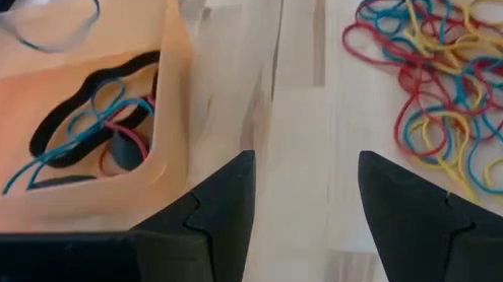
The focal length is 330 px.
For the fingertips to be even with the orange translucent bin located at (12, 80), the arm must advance 23 cm.
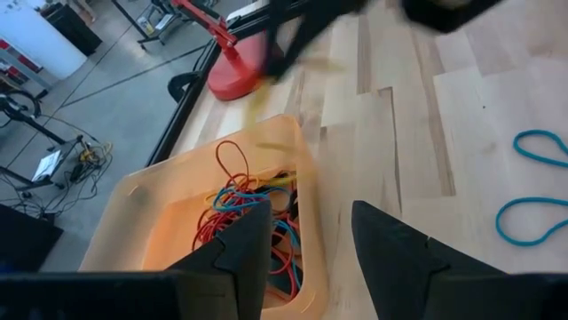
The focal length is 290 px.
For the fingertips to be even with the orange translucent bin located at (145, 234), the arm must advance 23 cm.
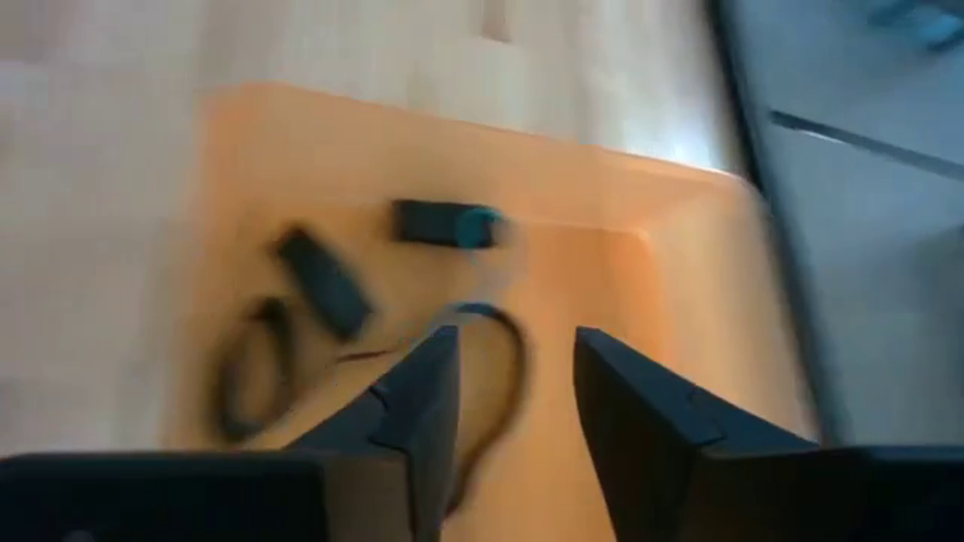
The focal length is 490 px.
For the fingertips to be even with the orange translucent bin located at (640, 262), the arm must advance 18 cm.
